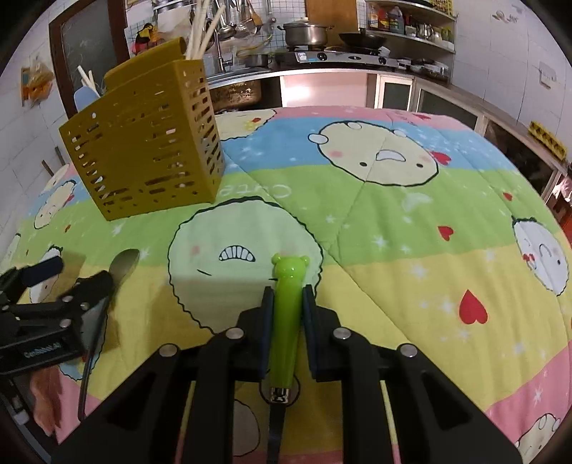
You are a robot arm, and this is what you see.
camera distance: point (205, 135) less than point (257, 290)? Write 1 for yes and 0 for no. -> 0
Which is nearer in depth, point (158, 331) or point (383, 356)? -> point (383, 356)
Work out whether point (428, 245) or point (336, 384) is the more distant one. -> point (428, 245)
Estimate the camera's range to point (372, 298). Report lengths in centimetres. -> 12.0
